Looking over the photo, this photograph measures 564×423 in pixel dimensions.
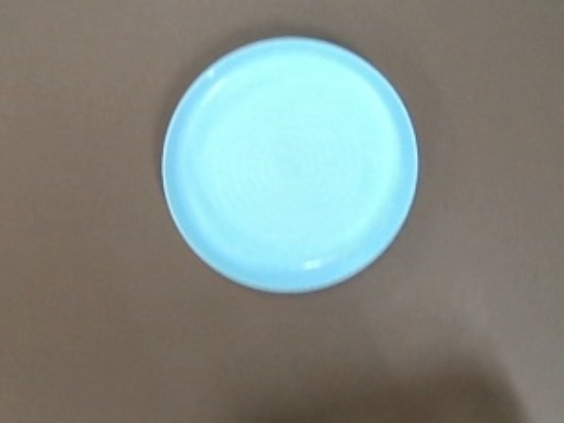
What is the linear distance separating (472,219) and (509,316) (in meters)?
0.084

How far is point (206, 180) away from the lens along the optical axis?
1.806 ft

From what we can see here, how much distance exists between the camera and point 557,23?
0.544 m

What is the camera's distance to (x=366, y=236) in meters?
0.556

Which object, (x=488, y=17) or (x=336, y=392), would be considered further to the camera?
(x=336, y=392)

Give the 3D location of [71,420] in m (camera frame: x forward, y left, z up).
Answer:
(0.590, 0.180, -0.179)

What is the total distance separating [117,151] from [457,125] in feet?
0.834

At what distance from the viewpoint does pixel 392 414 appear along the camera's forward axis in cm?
59.8

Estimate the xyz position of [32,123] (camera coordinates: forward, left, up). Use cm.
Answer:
(54.1, 19.3, 6.9)

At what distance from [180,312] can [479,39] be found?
0.302m

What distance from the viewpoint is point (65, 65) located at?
53.4 centimetres

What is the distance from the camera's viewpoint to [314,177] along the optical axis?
553 mm

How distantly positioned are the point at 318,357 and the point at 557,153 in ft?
0.772

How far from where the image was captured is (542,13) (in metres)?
0.543

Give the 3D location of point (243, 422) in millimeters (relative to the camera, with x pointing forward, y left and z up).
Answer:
(595, 32, -176)

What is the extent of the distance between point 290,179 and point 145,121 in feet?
0.388

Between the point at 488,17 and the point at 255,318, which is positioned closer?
the point at 488,17

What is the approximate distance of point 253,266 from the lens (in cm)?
55.9

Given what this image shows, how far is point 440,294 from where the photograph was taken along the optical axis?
0.580 metres

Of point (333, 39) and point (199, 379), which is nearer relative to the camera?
point (333, 39)

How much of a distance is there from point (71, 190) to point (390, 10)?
0.894 feet
